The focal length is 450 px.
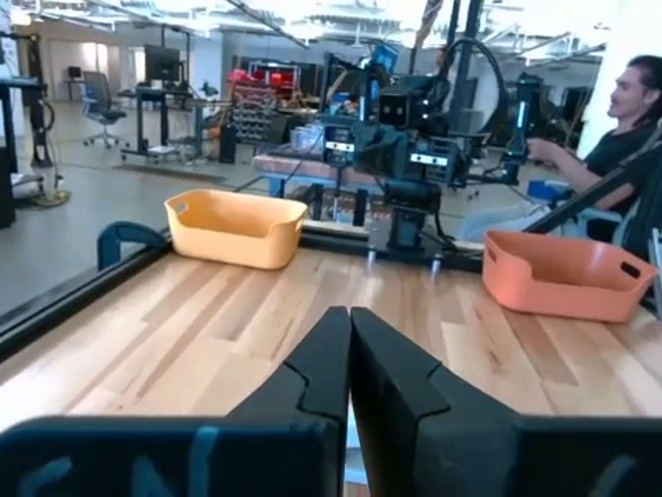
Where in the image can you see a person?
[628,112]

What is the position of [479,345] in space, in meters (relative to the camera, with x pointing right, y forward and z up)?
(0.169, 0.514, -0.111)

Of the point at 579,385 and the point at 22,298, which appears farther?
the point at 22,298

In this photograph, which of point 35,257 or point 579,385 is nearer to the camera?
point 579,385

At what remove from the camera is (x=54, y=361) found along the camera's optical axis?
0.395m

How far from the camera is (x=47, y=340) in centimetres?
42.5

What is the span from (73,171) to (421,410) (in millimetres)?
5389

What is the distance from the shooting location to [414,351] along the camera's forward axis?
81 mm

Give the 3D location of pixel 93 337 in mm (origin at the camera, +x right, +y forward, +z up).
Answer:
(-240, 439, -90)

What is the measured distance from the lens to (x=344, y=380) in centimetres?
6.9

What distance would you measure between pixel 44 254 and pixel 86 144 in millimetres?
2638

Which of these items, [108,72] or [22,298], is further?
[108,72]

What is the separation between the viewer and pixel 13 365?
15.10 inches

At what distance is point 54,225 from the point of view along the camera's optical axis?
318.8cm

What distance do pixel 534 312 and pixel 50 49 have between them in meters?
5.324

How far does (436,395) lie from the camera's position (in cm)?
6.5

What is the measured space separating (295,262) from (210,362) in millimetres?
300

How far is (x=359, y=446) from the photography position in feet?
1.083
